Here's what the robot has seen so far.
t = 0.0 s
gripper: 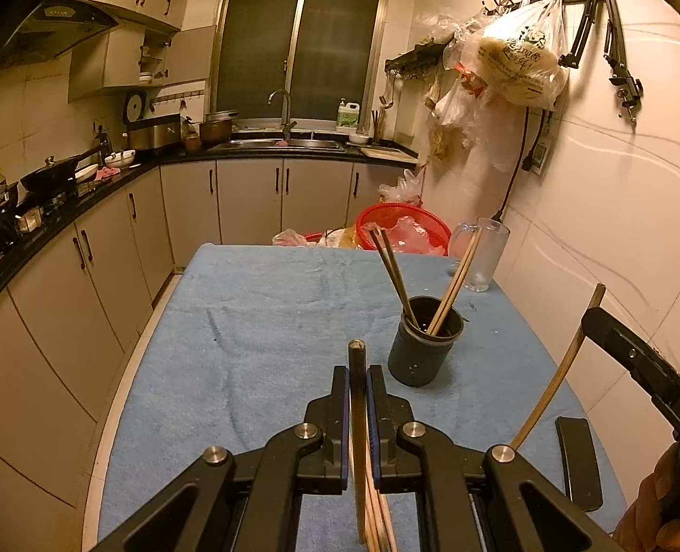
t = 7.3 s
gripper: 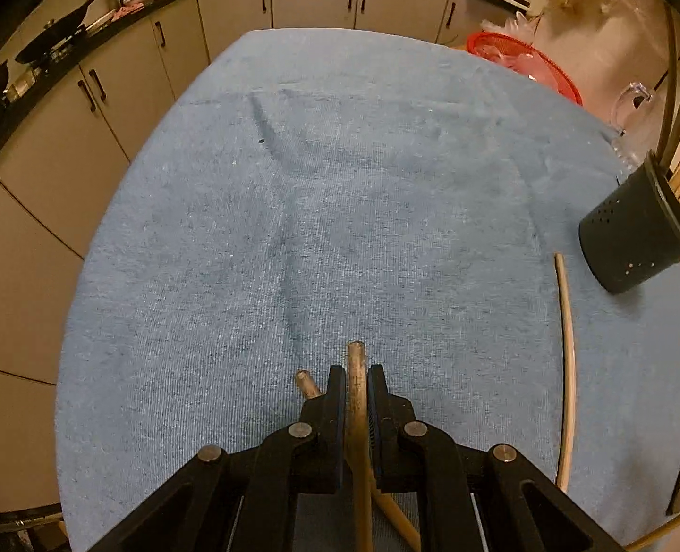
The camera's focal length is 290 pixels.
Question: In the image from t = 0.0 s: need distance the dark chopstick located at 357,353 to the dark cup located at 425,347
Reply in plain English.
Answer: In the real scene, the dark chopstick located at 357,353 and the dark cup located at 425,347 are separated by 23.8cm, point to point.

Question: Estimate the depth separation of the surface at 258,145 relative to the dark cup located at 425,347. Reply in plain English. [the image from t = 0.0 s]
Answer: Taking the dark cup located at 425,347 as the reference, the surface at 258,145 is farther away by 118.9cm.

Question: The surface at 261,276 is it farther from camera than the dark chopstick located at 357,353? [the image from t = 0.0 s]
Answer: yes

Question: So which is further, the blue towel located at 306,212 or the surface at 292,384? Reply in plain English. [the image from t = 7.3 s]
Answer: Out of the blue towel located at 306,212 and the surface at 292,384, the one further from the camera is the blue towel located at 306,212.

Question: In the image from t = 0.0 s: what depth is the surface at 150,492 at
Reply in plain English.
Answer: The surface at 150,492 lies at roughly 19.0cm from the camera.

